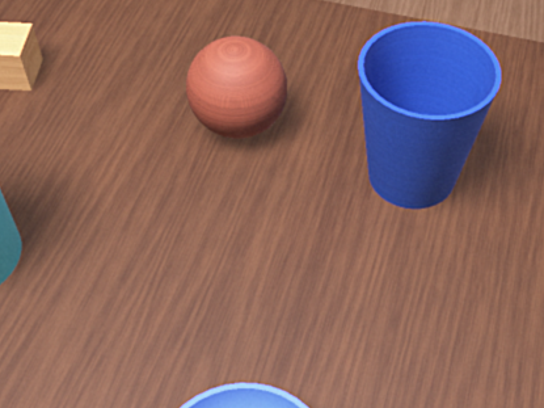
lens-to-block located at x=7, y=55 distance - 63 centimetres
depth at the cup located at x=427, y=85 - 57 centimetres
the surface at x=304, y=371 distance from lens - 50 centimetres
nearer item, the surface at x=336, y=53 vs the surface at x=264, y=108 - The surface at x=264, y=108
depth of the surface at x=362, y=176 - 60 centimetres
